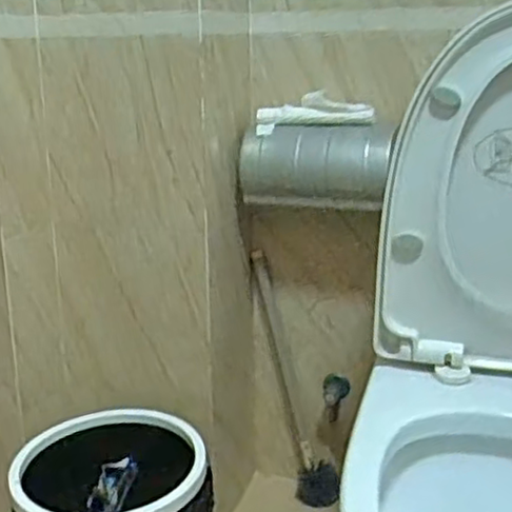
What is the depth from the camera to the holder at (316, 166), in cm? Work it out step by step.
Edges: (238, 159), (389, 166)
Real size parallel to the image plane ≈ 24.0 cm
Apparent size = √((389 − 238)² + (166 − 159)²) = 151 px
Focal length ≈ 730 px
Depth = focal length × real size / apparent size = 730 × 24.0 / 151 = 116.0 cm
